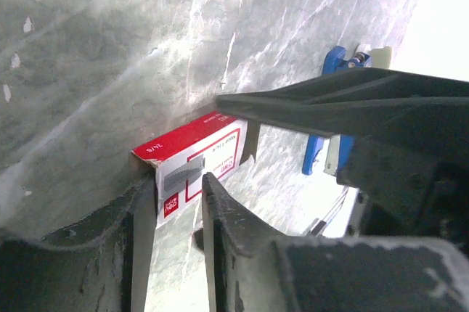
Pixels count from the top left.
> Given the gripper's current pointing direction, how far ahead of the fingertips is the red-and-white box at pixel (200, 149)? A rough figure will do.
Looking down the gripper's axis, the fingertips are behind the red-and-white box by 10 mm.
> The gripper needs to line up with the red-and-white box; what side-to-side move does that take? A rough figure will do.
The sideways correction needed to align the end effector with the red-and-white box is 10 mm to the right.
